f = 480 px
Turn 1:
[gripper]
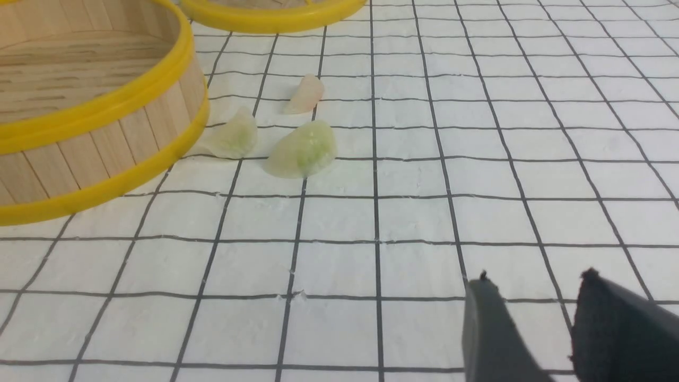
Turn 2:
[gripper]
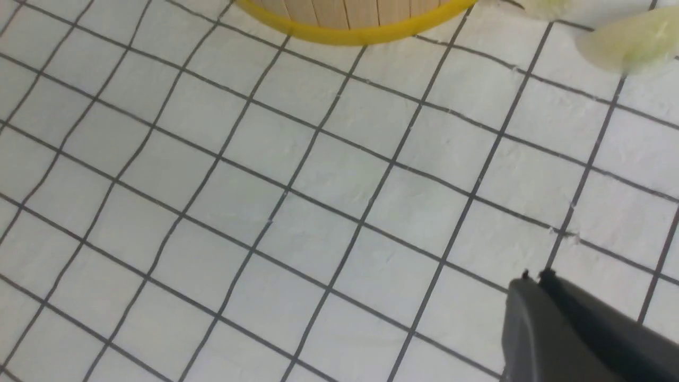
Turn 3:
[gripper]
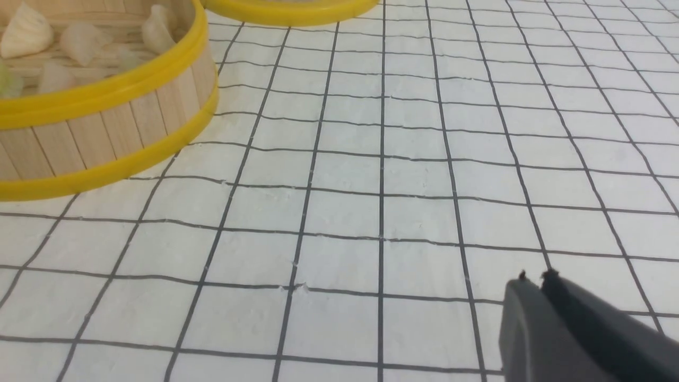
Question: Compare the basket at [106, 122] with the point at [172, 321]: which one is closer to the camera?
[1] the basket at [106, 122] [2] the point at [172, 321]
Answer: [2] the point at [172, 321]

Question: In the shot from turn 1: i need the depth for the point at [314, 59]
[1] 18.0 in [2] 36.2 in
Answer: [1] 18.0 in

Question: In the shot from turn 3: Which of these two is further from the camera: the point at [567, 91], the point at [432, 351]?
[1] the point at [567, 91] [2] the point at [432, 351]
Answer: [1] the point at [567, 91]

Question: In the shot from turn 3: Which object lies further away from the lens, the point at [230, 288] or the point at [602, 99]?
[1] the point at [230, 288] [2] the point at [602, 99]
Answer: [2] the point at [602, 99]

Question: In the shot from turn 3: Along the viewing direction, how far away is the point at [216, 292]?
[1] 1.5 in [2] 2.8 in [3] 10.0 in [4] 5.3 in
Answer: [3] 10.0 in

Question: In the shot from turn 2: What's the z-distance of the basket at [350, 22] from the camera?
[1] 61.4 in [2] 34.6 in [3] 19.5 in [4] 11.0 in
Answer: [4] 11.0 in

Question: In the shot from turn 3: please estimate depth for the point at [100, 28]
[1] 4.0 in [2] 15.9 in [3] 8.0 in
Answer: [2] 15.9 in

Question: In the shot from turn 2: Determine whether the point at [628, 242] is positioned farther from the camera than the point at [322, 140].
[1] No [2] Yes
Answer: [1] No

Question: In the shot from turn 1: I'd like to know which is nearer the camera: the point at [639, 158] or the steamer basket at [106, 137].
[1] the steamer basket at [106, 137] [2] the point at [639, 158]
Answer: [1] the steamer basket at [106, 137]

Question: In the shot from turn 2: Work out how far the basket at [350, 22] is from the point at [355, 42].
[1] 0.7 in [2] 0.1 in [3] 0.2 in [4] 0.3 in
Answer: [1] 0.7 in

